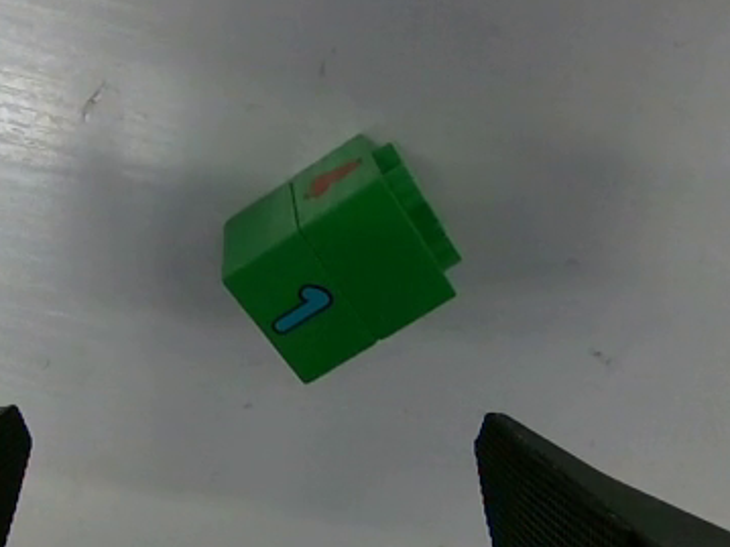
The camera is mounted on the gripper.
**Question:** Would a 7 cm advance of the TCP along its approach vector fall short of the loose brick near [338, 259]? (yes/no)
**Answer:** no

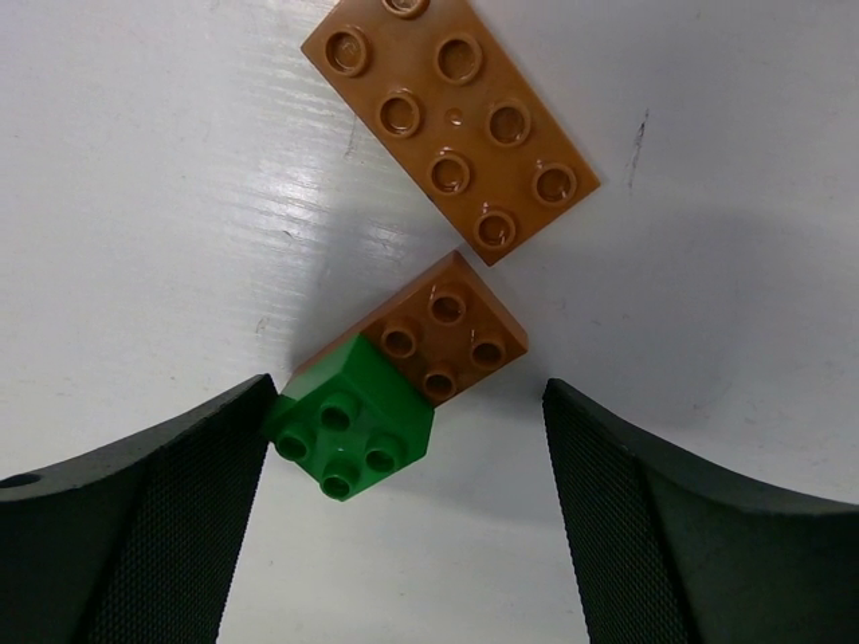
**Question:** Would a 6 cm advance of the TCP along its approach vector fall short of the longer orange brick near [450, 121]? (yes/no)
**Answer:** no

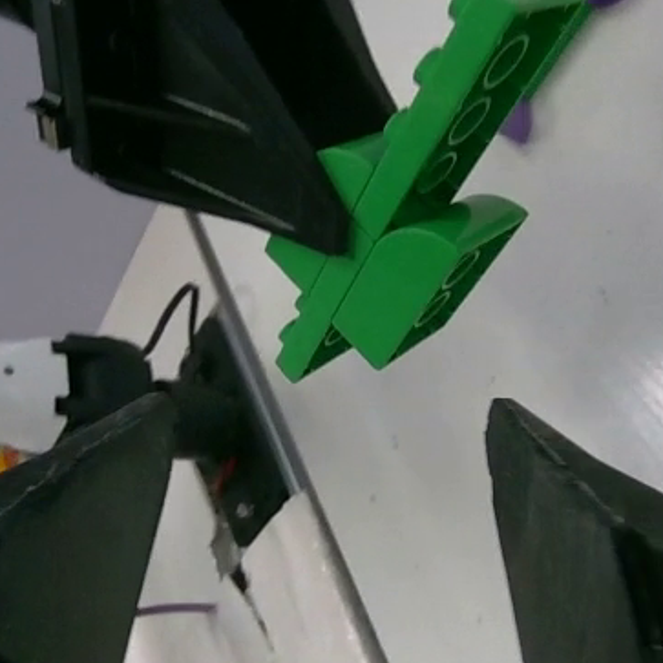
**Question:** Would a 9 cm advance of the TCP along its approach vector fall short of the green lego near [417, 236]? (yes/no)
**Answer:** no

